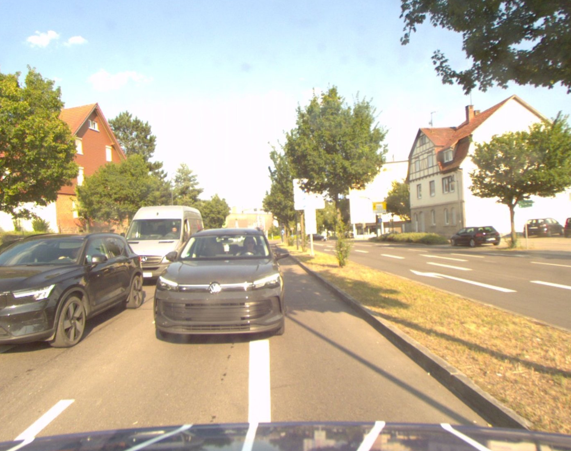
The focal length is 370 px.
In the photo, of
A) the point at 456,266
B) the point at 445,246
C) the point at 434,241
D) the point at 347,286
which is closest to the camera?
the point at 347,286

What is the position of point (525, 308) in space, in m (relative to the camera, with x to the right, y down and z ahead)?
(4.61, 1.61, 7.62)

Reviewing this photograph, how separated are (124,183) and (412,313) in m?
21.1

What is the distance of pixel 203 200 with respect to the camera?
170 ft

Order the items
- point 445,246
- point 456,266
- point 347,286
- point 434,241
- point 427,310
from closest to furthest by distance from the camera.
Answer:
point 427,310 < point 347,286 < point 456,266 < point 445,246 < point 434,241

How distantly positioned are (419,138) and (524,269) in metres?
30.5

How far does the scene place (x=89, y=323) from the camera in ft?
18.3

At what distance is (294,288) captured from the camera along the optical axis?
10.9 m

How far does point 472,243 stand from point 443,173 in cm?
1191

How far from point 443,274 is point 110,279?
10.8 m

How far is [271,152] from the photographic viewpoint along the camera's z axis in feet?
81.1

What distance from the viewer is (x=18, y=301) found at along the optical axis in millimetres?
4277

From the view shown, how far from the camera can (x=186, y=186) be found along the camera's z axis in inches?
1969

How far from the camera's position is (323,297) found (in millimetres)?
9315

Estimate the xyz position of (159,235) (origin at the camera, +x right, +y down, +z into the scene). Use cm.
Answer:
(-445, 35, 1275)

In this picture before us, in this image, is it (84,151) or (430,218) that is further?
(430,218)

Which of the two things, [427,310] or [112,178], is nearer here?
[427,310]

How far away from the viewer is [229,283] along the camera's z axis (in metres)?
4.91

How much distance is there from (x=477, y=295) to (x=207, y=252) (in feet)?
21.0

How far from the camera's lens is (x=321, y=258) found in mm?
19791

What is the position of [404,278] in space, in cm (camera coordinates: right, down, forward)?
(378, 172, 1241)

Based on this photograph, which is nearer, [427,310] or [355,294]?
[427,310]

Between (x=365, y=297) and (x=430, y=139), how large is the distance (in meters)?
34.8
